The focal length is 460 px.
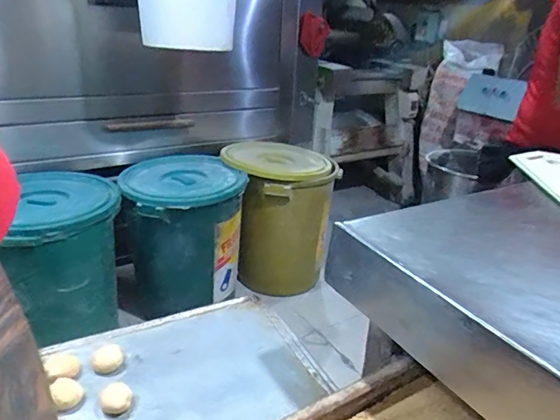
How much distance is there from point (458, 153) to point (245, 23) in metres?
1.117

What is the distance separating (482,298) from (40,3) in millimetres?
1481

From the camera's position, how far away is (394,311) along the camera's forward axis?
600mm

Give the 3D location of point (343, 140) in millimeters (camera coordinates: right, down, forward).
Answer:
(310, -341, 2249)

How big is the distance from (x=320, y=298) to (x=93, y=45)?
3.912 feet

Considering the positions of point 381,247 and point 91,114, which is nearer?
point 381,247

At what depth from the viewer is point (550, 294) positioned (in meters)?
0.541

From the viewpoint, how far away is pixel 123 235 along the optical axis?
165.9 cm

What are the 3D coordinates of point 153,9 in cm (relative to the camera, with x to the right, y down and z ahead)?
(-33.4, -52.8, 120.5)

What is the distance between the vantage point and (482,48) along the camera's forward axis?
163.8cm

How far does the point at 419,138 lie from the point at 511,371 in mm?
1935

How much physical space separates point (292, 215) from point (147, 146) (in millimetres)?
611

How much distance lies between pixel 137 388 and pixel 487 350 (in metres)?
0.515

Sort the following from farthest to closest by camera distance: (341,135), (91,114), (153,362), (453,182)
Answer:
(341,135)
(453,182)
(91,114)
(153,362)

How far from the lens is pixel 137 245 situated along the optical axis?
5.386 ft

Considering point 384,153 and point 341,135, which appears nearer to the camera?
point 341,135

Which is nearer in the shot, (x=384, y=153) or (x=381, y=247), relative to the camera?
(x=381, y=247)

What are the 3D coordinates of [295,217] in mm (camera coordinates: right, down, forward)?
(57, 26, 1671)

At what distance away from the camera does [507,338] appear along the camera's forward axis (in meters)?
0.463

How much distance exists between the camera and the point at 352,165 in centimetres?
285.1

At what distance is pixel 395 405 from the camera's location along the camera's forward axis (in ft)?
1.943

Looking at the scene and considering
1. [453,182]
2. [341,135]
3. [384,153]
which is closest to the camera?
[453,182]

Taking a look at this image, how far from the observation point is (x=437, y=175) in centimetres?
186.3
